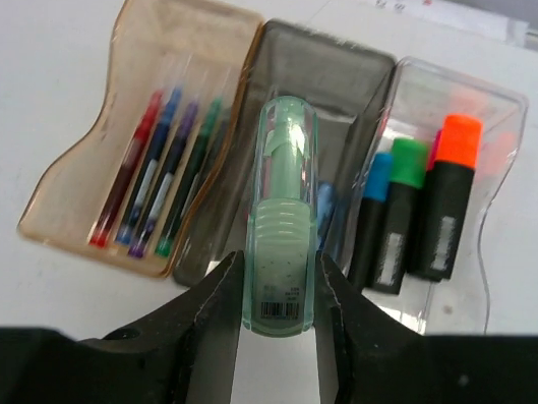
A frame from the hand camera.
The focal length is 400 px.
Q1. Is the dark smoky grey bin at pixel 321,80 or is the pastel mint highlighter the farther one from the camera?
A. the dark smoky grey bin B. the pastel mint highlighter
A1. A

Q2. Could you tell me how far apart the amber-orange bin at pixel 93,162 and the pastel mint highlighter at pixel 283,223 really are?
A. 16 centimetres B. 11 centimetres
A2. A

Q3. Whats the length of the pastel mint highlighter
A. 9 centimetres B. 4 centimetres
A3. A

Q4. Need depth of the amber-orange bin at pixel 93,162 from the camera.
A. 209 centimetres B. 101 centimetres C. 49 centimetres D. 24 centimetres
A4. D

